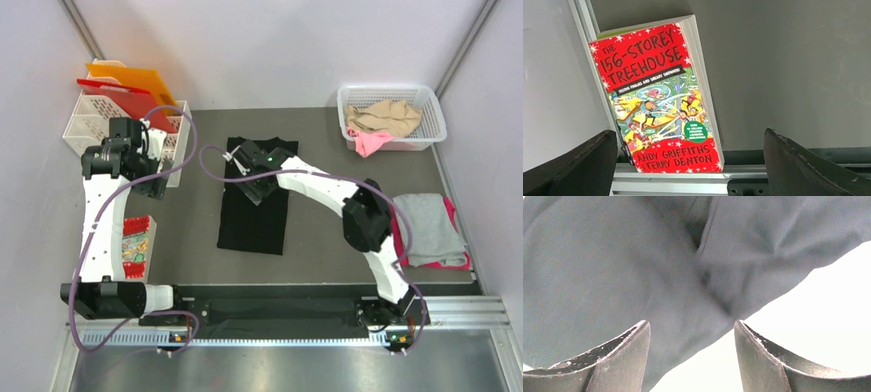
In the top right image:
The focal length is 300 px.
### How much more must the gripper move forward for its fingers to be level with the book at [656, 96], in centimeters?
About 16.3 cm

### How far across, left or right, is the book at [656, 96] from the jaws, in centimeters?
Left by 4.1 cm

